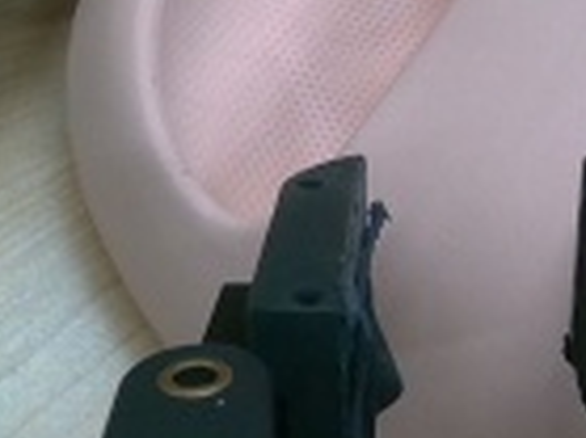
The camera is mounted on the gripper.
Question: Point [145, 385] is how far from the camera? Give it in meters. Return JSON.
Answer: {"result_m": 0.074}

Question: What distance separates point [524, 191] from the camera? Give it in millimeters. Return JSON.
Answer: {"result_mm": 127}

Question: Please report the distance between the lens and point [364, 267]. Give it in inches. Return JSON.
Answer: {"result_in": 3.6}

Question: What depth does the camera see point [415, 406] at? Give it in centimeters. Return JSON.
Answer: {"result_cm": 13.3}

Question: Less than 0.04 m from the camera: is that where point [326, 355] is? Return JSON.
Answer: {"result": false}

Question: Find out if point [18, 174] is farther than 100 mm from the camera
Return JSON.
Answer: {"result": true}

